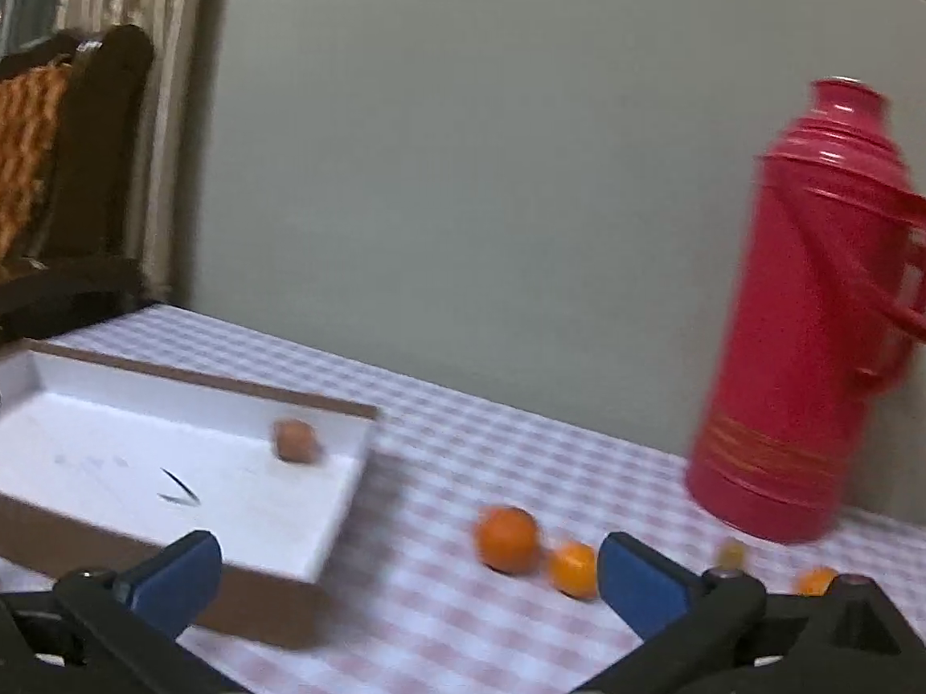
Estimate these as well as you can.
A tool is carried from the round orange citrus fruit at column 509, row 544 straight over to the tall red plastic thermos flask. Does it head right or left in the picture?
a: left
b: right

b

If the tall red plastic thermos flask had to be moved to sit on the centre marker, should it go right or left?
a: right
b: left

b

